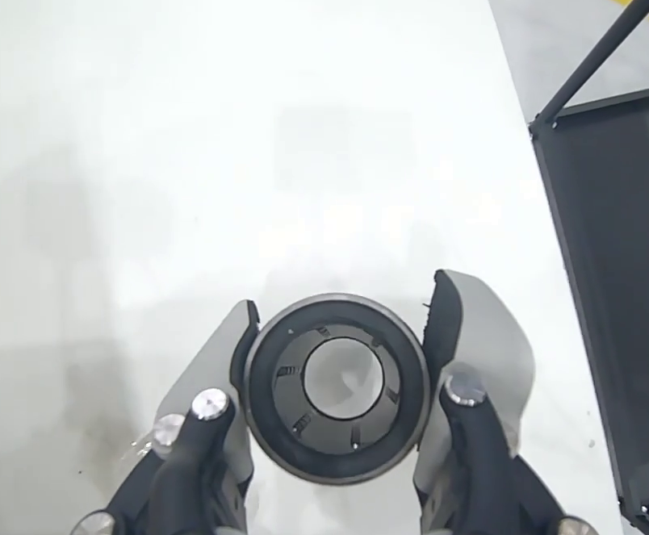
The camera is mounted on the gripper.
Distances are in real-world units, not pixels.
From pixel column 49, row 312 to pixel column 512, row 421 it is 22.5 cm.
The range from the camera to pixel column 509, row 201 is 18.2 cm.
Out of pixel column 285, row 92 and pixel column 512, row 421, closest to the camera is pixel column 512, row 421.
The range from the camera to pixel column 34, row 226 is 21.0 cm.
Looking at pixel column 387, row 83 and pixel column 505, row 0, what sits nearer the lens is pixel column 387, row 83.
The camera sees pixel column 49, row 312 at a depth of 20.5 cm.
